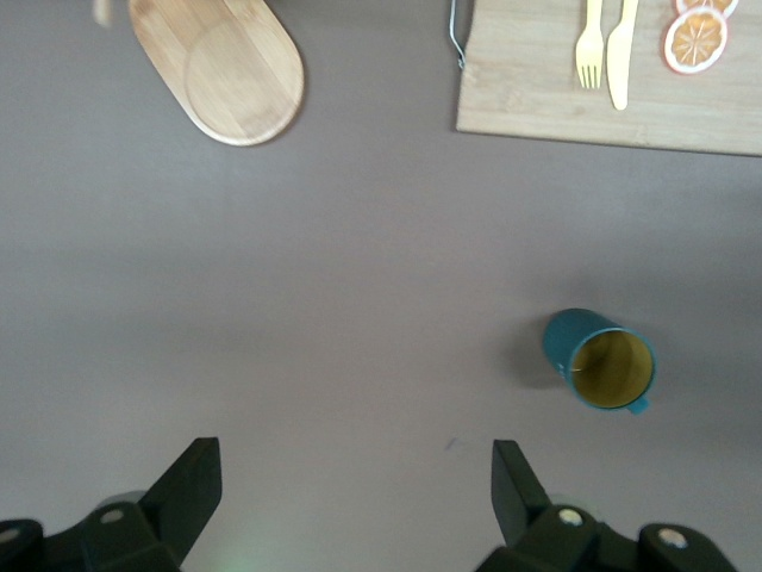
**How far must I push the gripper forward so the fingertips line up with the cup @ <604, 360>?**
13.6 inches

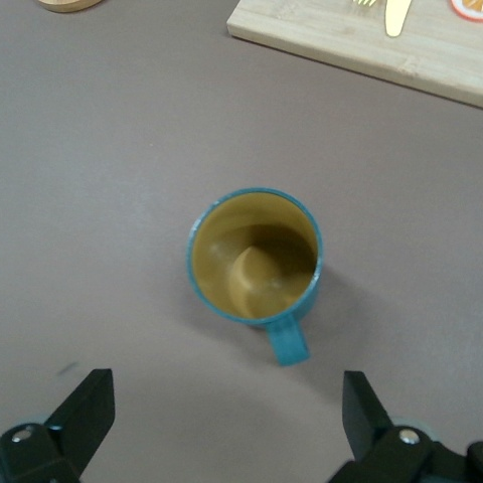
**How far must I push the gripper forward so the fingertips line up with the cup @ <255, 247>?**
6.7 inches

